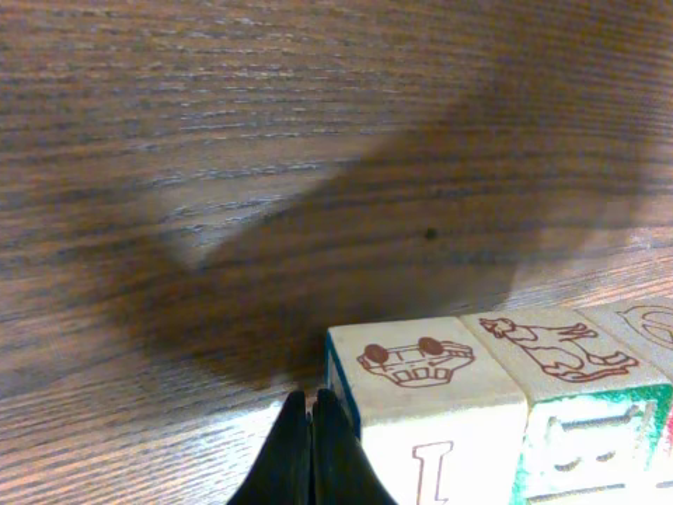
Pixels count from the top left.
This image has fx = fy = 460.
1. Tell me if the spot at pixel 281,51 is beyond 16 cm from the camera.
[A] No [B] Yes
A
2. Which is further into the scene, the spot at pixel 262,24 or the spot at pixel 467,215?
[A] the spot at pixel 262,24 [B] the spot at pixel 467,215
B
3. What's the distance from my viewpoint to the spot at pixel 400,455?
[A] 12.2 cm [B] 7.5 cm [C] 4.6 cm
B
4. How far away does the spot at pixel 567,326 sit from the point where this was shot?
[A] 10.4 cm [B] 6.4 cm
A
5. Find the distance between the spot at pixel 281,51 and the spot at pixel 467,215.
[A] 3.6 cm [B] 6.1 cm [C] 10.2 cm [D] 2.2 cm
B
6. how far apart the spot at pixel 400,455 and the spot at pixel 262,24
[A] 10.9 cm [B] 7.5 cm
B
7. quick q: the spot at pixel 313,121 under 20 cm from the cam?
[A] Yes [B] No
A
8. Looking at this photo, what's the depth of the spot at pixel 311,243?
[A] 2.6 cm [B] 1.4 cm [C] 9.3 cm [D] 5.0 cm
C
